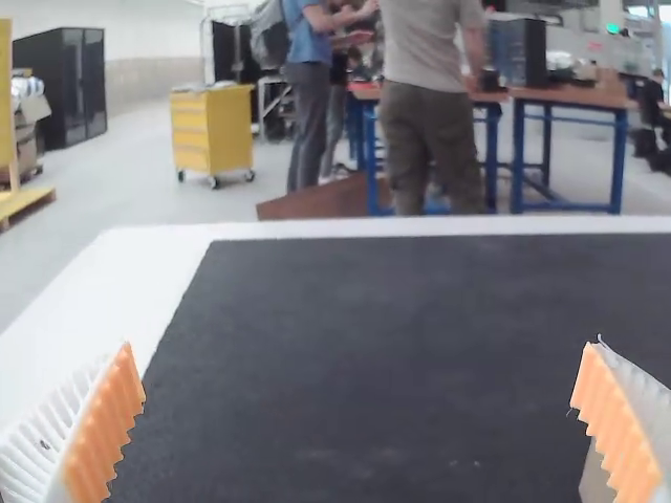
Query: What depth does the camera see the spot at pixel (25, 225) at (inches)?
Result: 146.9
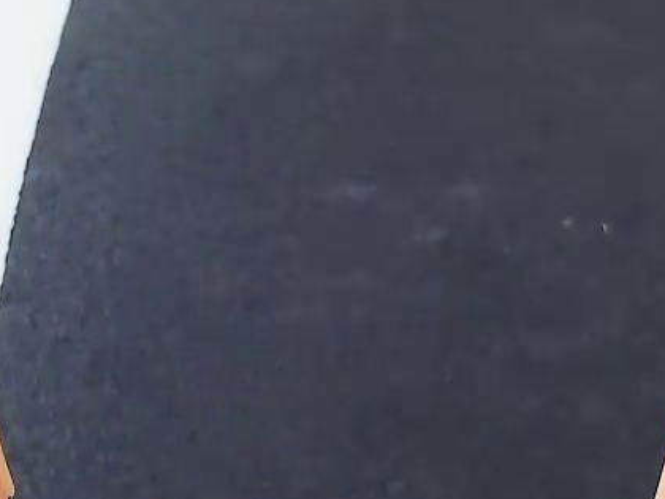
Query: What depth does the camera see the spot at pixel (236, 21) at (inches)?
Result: 20.1
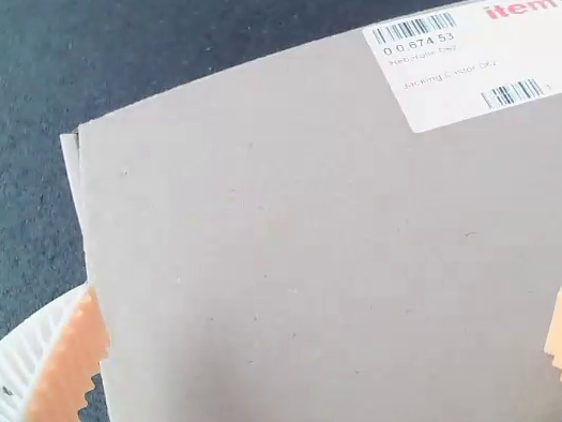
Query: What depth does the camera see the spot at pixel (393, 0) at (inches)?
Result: 10.5
